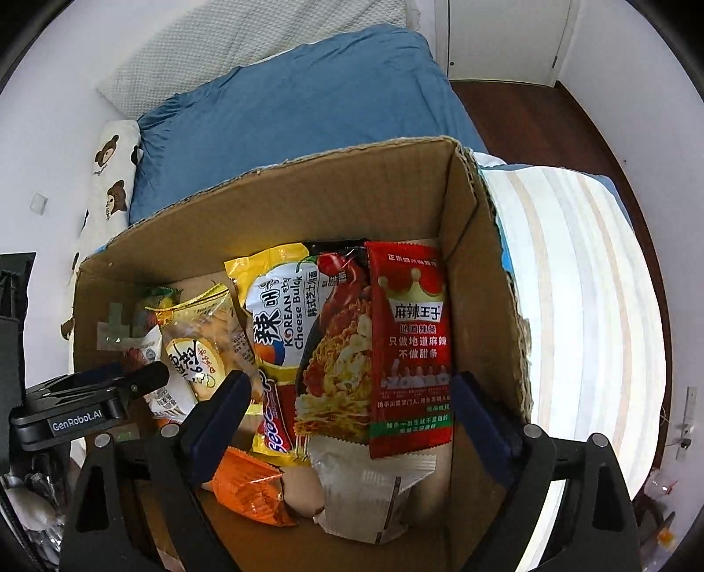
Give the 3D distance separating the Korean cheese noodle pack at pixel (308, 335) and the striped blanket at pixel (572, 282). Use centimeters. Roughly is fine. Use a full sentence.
The distance separating the Korean cheese noodle pack at pixel (308, 335) and the striped blanket at pixel (572, 282) is roughly 20 centimeters.
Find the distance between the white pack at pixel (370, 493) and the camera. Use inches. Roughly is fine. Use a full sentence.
The camera sees the white pack at pixel (370, 493) at a depth of 5 inches.
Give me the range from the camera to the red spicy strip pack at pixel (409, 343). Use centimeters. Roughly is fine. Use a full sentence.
From the viewpoint of this photo, the red spicy strip pack at pixel (409, 343) is 16 centimeters away.
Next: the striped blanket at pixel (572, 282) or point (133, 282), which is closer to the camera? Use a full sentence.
For the striped blanket at pixel (572, 282) versus point (133, 282), closer to the camera is the striped blanket at pixel (572, 282).
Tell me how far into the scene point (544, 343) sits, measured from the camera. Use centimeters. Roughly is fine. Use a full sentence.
Looking through the camera, point (544, 343) is about 16 centimeters away.
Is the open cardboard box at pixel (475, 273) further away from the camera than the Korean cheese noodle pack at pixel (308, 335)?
No.
